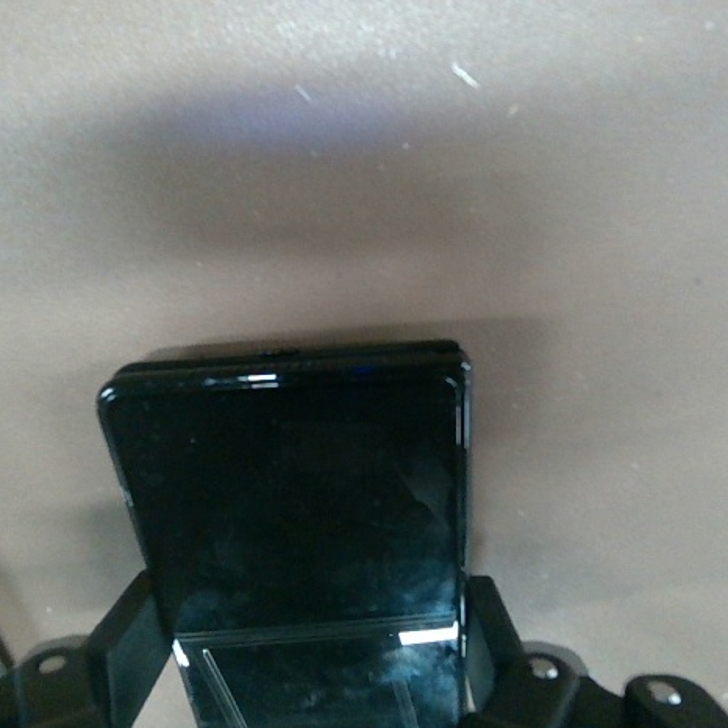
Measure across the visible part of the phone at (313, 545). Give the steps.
Real span ≈ 6.9 cm
Endpoints: (141, 545), (466, 545)
Apparent span = 466 − 141 = 325 px
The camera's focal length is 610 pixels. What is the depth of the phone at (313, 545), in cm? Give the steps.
Distance from the camera = focal length × real span / apparent span = 610 × 6.9 / 325 = 13.0 cm
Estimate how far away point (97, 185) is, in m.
0.113
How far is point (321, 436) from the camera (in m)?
0.117
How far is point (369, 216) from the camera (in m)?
0.115
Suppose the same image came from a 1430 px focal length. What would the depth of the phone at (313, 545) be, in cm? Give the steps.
Distance from the camera = focal length × real span / apparent span = 1430 × 6.9 / 325 = 30.4 cm
